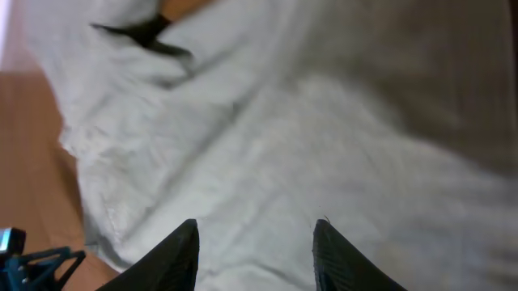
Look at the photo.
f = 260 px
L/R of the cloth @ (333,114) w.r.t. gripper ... right
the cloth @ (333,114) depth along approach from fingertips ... 0.069 metres
